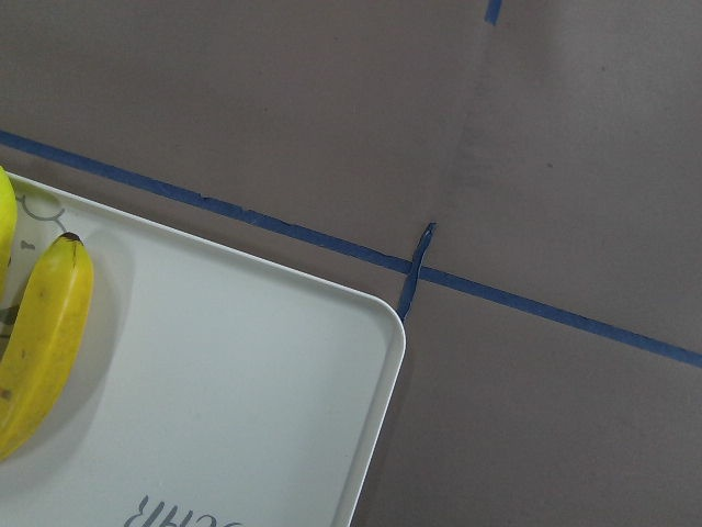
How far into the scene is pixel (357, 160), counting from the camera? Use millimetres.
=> 387
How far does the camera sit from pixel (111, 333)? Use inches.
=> 14.3
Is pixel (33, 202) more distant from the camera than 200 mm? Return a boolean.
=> true
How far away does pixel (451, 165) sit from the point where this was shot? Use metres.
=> 0.392
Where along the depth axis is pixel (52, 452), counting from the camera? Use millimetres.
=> 353
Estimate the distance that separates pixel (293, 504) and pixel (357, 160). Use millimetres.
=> 254
